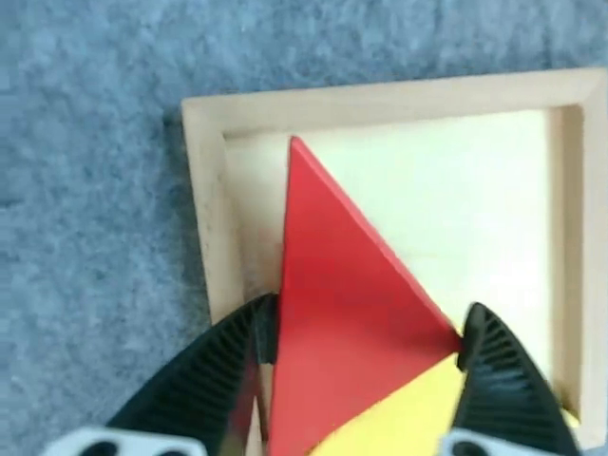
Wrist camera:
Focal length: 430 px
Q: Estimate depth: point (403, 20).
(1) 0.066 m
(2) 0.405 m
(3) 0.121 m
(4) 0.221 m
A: 3
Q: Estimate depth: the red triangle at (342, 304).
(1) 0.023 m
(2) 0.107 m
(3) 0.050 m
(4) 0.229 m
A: 2
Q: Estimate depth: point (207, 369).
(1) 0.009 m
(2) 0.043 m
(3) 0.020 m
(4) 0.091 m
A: 4
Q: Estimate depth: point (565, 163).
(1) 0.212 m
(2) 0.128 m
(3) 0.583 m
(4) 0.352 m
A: 2
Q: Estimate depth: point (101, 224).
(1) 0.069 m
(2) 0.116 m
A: 2
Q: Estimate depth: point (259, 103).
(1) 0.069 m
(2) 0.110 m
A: 2
